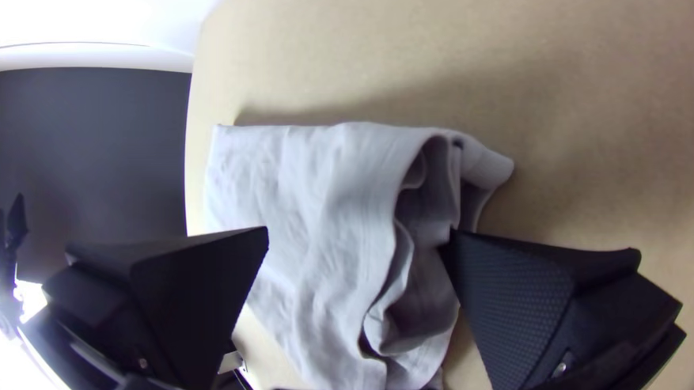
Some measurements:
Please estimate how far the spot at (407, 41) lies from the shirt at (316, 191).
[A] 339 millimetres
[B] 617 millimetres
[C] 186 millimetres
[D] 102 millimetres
D

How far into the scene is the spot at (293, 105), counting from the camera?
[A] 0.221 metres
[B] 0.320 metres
A

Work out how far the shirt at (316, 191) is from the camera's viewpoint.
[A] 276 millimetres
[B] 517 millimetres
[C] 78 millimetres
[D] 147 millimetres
D

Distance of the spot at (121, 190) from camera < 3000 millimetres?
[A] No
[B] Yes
B

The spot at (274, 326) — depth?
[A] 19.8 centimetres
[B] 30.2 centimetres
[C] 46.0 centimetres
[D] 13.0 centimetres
A

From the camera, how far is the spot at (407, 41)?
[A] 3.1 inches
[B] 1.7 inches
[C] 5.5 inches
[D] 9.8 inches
C

